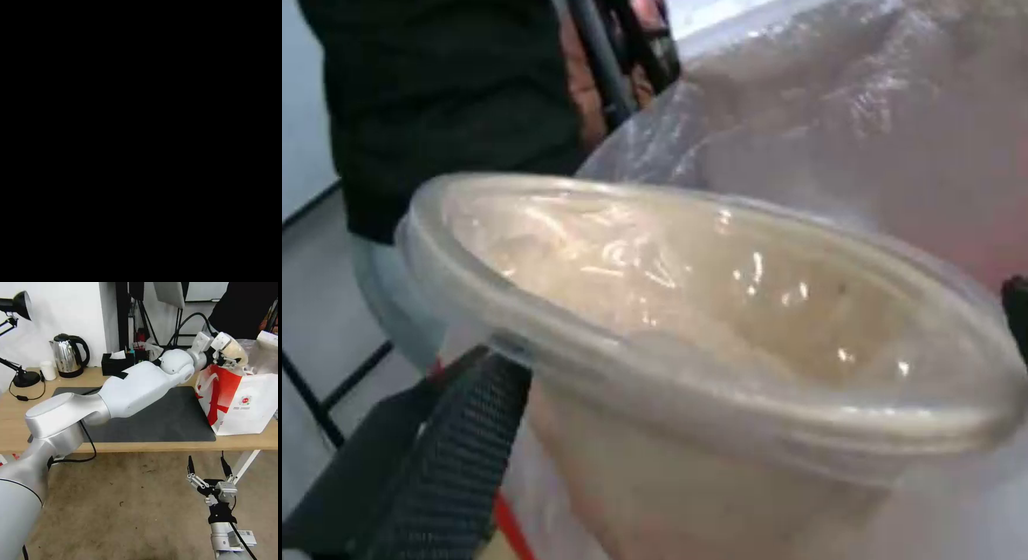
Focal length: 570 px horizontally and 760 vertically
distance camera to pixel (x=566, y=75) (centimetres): 76
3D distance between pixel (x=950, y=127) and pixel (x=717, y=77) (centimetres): 12
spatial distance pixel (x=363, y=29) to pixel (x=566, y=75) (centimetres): 23
